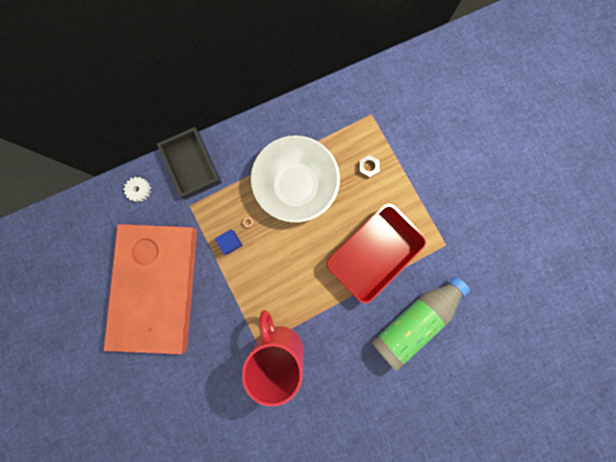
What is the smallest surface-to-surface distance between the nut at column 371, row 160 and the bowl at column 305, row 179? about 4.6 cm
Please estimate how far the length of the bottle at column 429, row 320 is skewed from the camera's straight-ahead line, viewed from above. about 45 degrees
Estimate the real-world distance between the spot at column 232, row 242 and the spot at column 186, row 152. about 18.1 cm
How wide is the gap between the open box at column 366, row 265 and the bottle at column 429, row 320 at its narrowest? about 5.1 cm
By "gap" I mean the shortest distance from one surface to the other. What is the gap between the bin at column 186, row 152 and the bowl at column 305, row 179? about 6.0 cm
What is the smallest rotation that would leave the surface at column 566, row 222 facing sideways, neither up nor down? about 90 degrees
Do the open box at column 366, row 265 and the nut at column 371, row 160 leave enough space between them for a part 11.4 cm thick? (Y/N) N
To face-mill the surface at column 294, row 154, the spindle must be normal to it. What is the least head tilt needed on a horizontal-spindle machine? about 45 degrees
